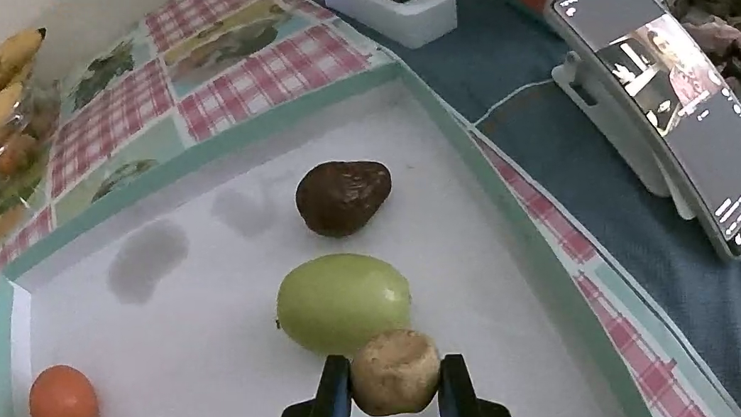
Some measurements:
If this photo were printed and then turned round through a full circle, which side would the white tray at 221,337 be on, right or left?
left
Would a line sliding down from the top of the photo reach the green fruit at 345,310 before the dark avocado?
no
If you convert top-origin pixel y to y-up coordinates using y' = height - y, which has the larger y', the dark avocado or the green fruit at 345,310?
the dark avocado
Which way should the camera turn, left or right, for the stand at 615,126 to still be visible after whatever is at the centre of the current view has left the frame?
right
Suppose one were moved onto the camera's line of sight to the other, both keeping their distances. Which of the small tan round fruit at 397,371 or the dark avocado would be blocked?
the dark avocado
